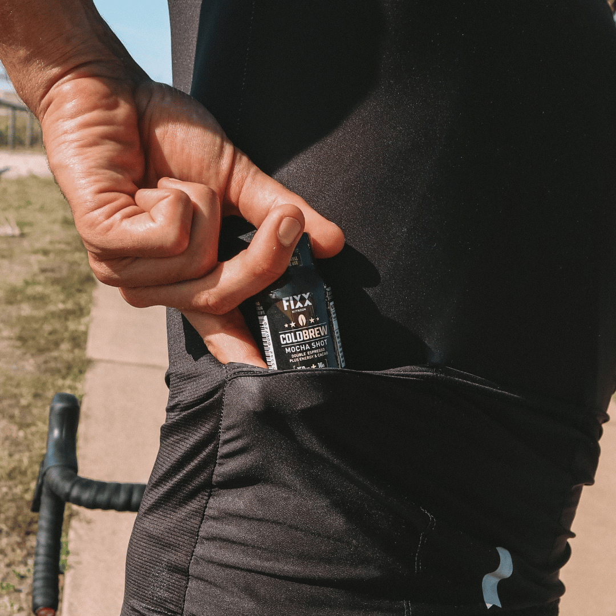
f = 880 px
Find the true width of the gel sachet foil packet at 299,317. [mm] approximately 38 millimeters
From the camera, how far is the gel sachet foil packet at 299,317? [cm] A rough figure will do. approximately 44 centimeters
